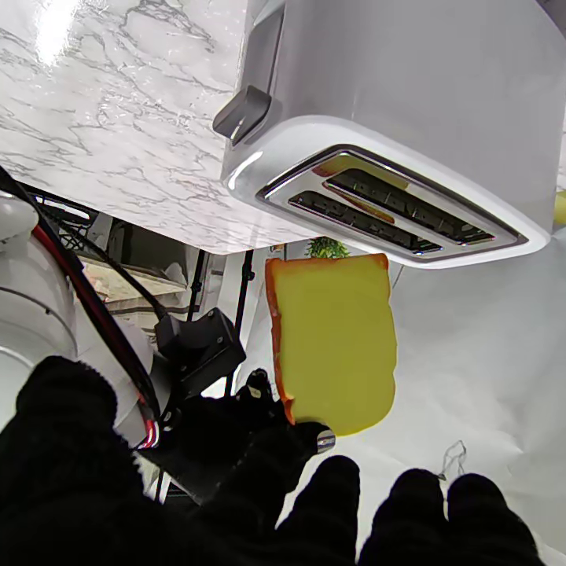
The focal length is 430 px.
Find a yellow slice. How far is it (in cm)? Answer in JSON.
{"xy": [326, 293], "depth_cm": 32.5}
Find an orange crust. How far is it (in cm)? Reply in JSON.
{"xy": [379, 258], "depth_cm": 34.9}
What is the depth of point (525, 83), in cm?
26.8
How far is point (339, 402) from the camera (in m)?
0.319
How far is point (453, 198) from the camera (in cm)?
25.6
